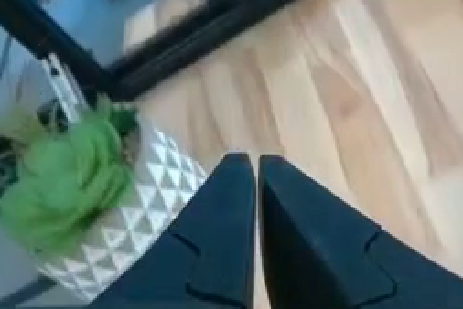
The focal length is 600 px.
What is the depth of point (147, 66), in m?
0.704
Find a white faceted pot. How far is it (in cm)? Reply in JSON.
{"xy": [127, 229], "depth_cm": 38.0}
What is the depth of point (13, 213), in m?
0.386
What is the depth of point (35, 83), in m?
0.659
